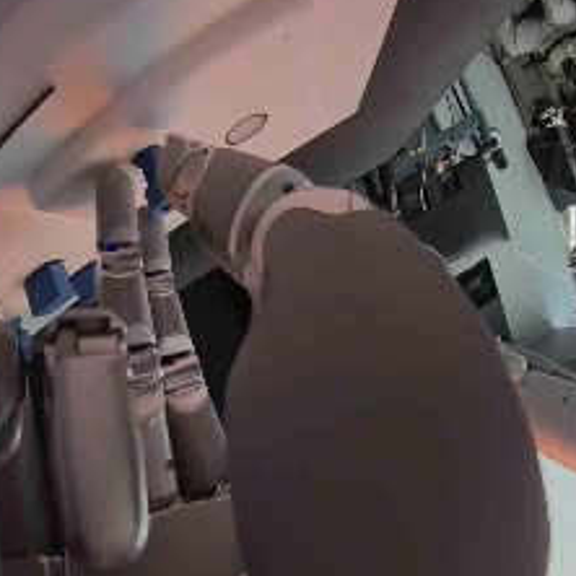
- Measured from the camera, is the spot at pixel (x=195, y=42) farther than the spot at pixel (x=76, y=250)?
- no
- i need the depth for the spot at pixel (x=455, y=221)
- 1.383 metres
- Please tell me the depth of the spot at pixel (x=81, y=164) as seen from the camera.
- 0.101 metres
